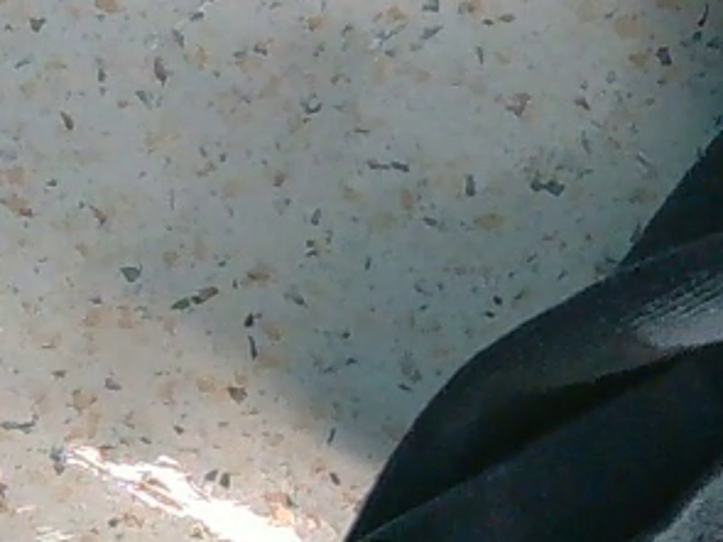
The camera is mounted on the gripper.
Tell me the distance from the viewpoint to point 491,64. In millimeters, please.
140 mm
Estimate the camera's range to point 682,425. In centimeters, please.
10.9 cm
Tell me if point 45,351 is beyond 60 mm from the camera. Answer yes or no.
Yes
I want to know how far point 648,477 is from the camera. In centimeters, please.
10.8 cm
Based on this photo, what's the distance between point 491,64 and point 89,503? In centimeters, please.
9.0 cm
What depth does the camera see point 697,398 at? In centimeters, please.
11.0 cm
